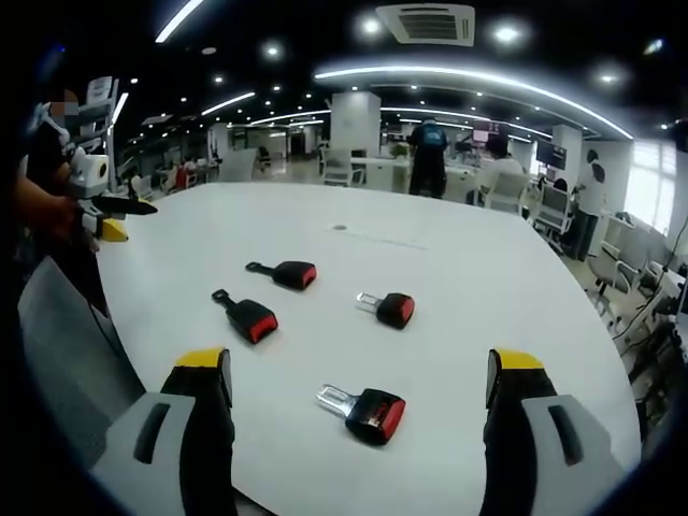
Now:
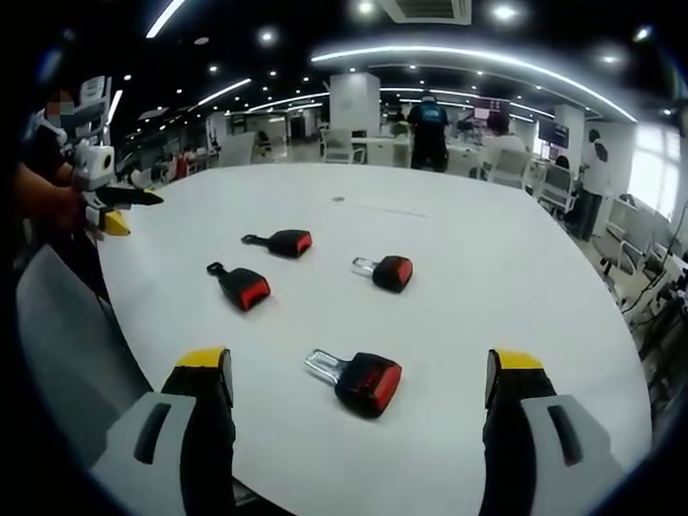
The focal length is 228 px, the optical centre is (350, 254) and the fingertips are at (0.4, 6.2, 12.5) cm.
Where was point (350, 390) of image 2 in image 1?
[359, 422]
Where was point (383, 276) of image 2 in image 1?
[386, 314]
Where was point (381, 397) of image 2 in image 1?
[387, 428]
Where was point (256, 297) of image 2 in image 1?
[264, 331]
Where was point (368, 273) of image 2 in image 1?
[372, 309]
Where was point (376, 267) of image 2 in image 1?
[380, 303]
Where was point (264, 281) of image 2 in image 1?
[273, 315]
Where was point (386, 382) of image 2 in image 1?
[392, 415]
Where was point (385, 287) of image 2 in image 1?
[388, 323]
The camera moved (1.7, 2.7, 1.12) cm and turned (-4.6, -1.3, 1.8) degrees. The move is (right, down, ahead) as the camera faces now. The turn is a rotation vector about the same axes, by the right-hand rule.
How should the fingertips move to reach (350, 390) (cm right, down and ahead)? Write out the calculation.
Same point in image 1: (359, 422)
Lens distortion: too large to triangulate
Estimated depth ≈ 16.0 cm
Right of the camera ≈ 0.0 cm
Down from the camera ≈ 11.0 cm
From the fingertips = (right, down, depth) − fingertips = (0.0, 11.0, 16.0) − (0.4, 6.2, 12.5) = (-0.4, 4.8, 3.5) cm
Between the fingers? no
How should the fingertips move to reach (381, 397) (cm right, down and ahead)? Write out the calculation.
Same point in image 1: (387, 428)
Lens distortion: too large to triangulate
Estimated depth ≈ 15.5 cm
Right of the camera ≈ 2.4 cm
Down from the camera ≈ 11.4 cm
From the fingertips = (right, down, depth) − fingertips = (2.4, 11.4, 15.5) − (0.4, 6.2, 12.5) = (2.0, 5.2, 3.0) cm
Between the fingers? no
